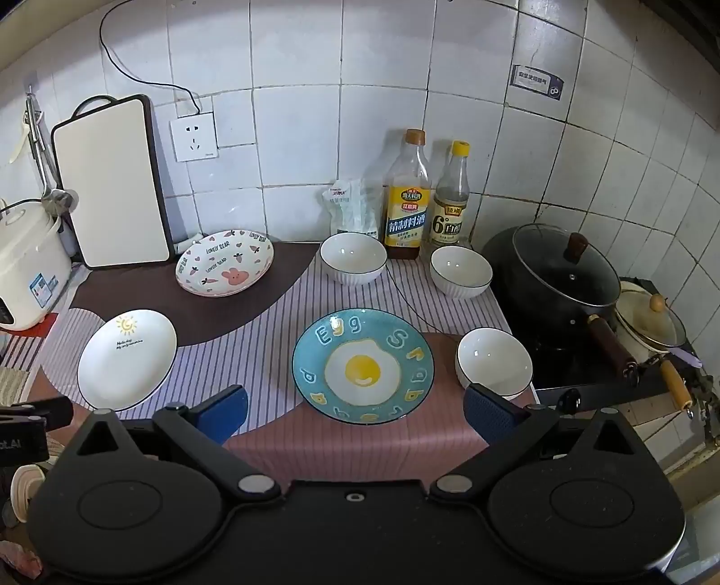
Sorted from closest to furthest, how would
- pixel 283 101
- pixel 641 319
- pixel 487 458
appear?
pixel 487 458 → pixel 283 101 → pixel 641 319

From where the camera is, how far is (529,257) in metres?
0.540

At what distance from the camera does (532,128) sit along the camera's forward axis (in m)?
0.514

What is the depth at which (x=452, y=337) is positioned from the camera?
538 millimetres

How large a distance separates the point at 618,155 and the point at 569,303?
0.440 metres

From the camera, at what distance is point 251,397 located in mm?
447

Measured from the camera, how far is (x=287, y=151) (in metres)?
0.549

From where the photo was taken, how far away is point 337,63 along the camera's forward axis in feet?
1.414

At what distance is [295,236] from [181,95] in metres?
0.383

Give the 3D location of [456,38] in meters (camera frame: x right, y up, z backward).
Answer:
(0.166, 0.458, -0.393)

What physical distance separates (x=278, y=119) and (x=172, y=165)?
23.3cm

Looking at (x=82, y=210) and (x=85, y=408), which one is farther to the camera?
(x=82, y=210)

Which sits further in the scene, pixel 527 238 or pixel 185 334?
pixel 527 238

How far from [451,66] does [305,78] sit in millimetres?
248

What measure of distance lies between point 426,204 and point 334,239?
0.596ft

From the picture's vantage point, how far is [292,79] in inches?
17.53

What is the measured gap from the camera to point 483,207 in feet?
2.156

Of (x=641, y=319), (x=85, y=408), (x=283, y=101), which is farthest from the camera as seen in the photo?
(x=641, y=319)

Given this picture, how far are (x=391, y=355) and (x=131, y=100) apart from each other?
0.648 metres

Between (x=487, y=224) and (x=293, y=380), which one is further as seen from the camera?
(x=487, y=224)

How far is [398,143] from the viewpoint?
549 millimetres

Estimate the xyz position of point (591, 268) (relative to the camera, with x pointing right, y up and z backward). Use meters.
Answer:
(0.443, 0.086, -0.514)

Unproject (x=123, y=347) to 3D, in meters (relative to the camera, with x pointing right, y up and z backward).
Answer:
(-0.403, -0.057, -0.474)
